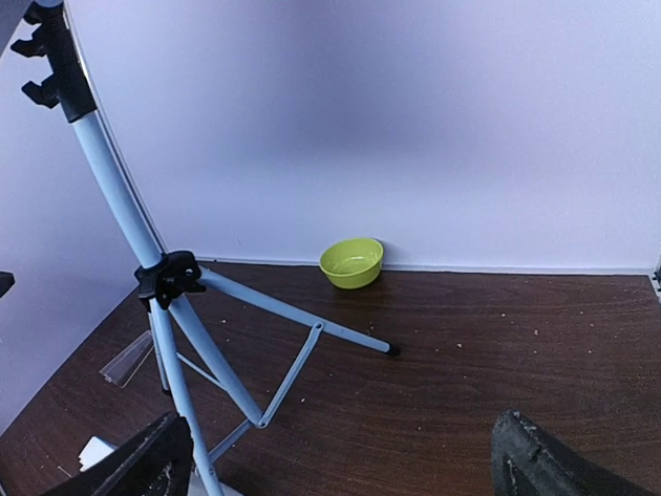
- what is distance of the tripod at <205, 342> to the camera
Measure in inches.
- 12.3in
- Could you estimate how far the point at <281, 154> is from the camera? Measure in inches.
- 24.7in
- Give me the direct distance from the tripod at <205, 342> to the point at <612, 122>. Measure in inches.
- 23.0in
- Report the depth value at the point at <612, 122>. Measure in inches.
- 14.7in
- Estimate how far from the lens the point at <84, 99> is. Measure in inches.
- 7.6in
- what depth is the point at <426, 167> at
Measure in inches.
- 21.1in
